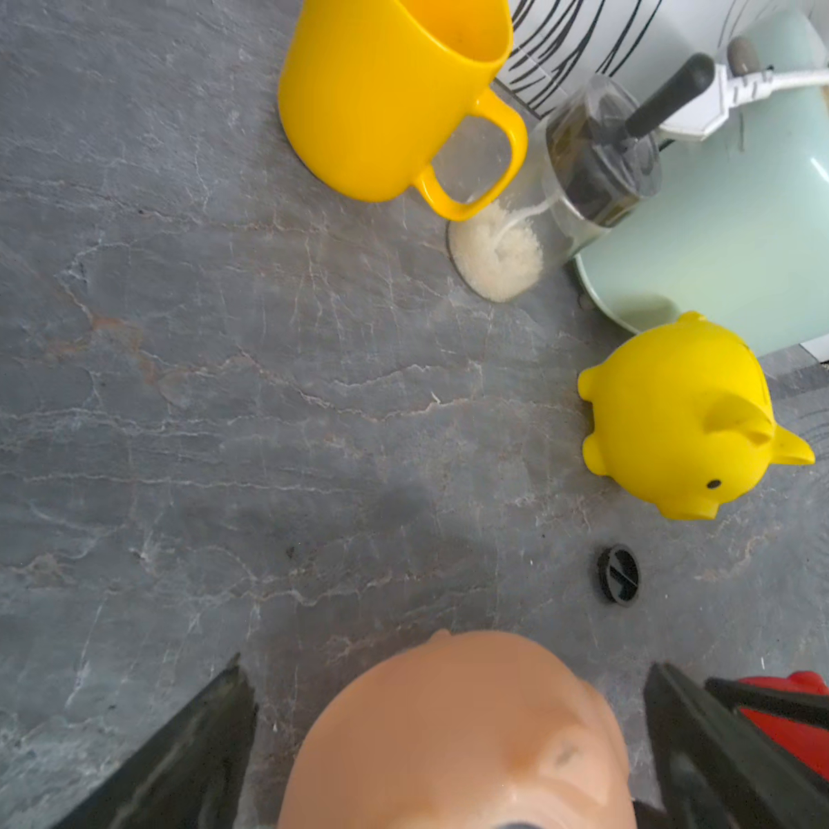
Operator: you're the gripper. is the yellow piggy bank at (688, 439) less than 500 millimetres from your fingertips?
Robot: Yes
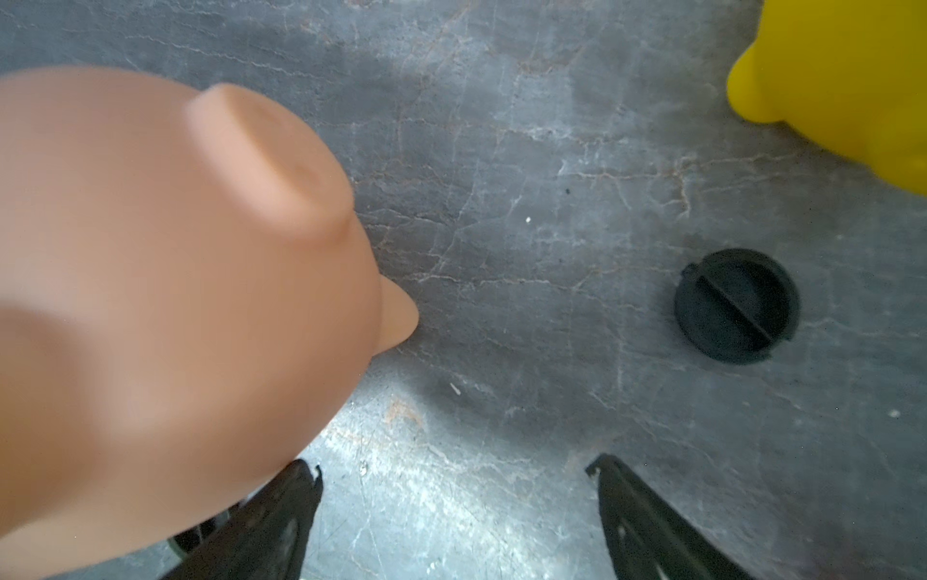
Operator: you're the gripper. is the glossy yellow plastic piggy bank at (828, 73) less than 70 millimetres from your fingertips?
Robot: No
